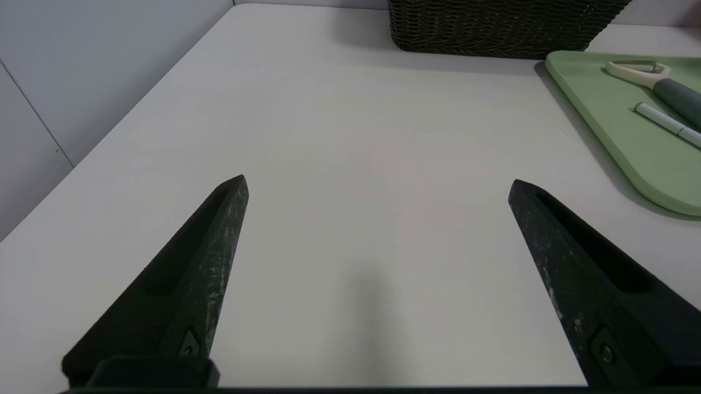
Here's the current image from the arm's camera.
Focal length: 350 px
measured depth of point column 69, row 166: 28.0 cm.
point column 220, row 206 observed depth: 10.2 cm.
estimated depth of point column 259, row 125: 31.3 cm.
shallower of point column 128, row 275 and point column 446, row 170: Point column 128, row 275.
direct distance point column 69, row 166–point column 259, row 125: 15.3 cm.
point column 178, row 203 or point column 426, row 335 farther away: Point column 178, row 203.
